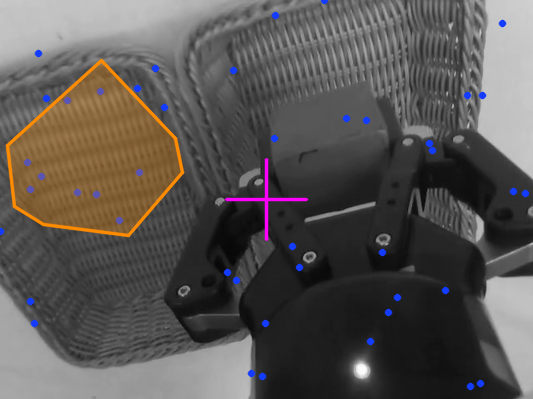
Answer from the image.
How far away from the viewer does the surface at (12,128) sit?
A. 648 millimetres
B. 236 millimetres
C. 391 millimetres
C.
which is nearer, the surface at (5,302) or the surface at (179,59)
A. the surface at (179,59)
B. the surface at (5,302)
A.
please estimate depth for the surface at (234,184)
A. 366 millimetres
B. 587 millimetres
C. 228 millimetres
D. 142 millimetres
A.
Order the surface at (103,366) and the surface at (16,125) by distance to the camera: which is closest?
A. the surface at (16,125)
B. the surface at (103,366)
A.
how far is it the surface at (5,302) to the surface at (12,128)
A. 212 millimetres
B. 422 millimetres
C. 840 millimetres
A.
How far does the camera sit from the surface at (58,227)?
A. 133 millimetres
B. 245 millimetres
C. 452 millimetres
C.
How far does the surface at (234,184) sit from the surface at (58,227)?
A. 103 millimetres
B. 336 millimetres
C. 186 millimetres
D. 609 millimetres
C.
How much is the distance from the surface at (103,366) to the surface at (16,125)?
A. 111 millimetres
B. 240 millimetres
B.
